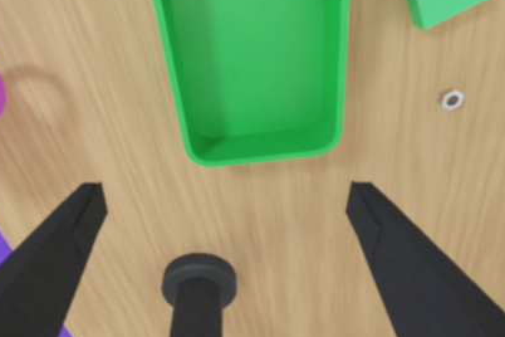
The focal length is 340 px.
closer object to fingertips the nut vs the tray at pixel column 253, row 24: The tray
closer object to fingertips the spot at pixel column 380, row 9 vs the spot at pixel column 299, row 303: The spot at pixel column 380, row 9
